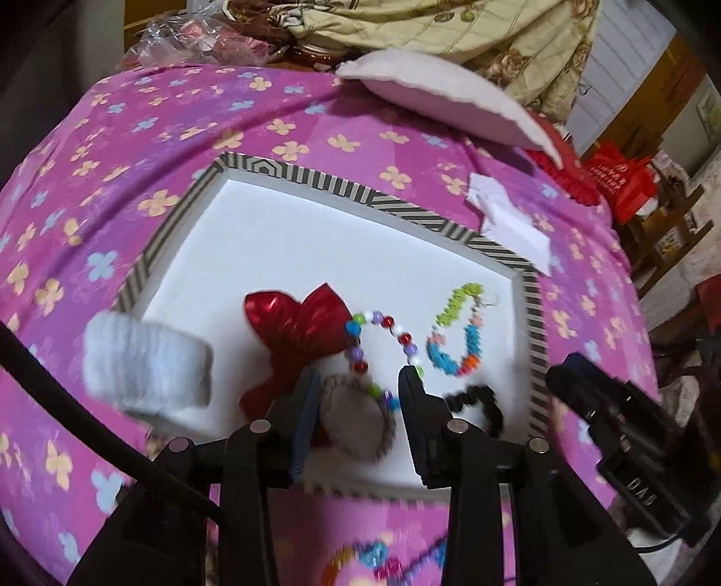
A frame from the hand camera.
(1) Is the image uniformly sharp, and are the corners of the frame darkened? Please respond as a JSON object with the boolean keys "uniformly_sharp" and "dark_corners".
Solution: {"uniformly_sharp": false, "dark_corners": true}
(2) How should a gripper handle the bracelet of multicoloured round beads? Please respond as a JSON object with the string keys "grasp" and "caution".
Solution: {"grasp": "Close the jaws gently across a short section of the beaded loop and lift slowly.", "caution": "Avoid pulling hard, as the string may stretch or break, and avoid catching the neighbouring items."}
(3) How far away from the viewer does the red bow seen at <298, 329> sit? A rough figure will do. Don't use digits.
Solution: one hundred seventy-four millimetres
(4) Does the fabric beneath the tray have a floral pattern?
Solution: Yes, it does.
